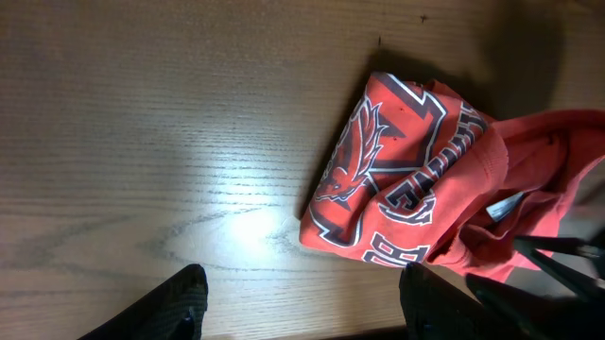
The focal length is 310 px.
Please determine whether point (301, 168) is closer to the camera than point (470, 128).
A. Yes
B. No
Answer: B
Estimate the distance from the camera to point (216, 40).
A. 20.8 cm
B. 36.5 cm
C. 64.2 cm
Answer: A
If I drew a straight line from point (301, 168) to point (470, 128), how long would it be?
A. 45.2 cm
B. 30.2 cm
C. 13.5 cm
D. 20.2 cm
Answer: C
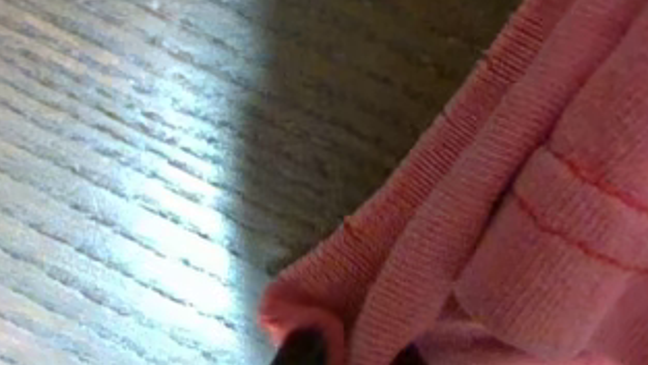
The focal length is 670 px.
Estimate the distance from the camera to point (352, 52).
A. 4.0 cm
B. 1.9 cm
C. 8.5 cm
D. 0.9 cm
Answer: C
If I drew a straight line from point (586, 330) to point (381, 83), how long would it be?
A. 15.1 cm
B. 7.9 cm
C. 4.1 cm
Answer: C
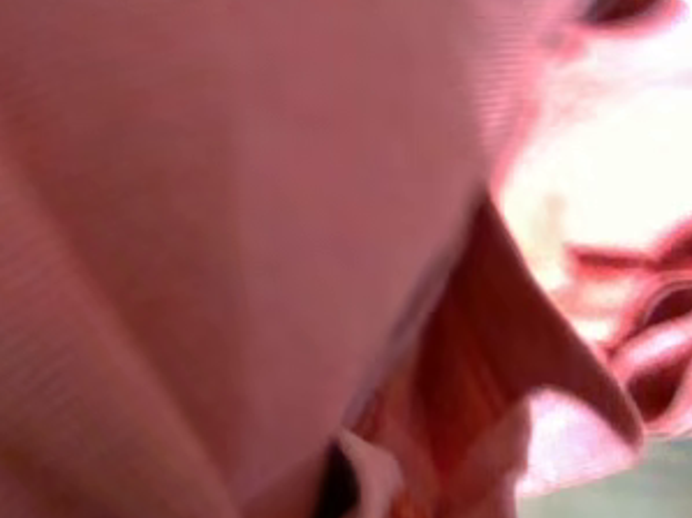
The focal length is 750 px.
Estimate the distance from the camera to point (542, 126).
A. 11.4 cm
B. 23.1 cm
Answer: B
If I drew a straight line from point (649, 315) to point (545, 105), how long would it be?
A. 6.6 cm
B. 10.1 cm
C. 4.3 cm
D. 2.8 cm
Answer: B
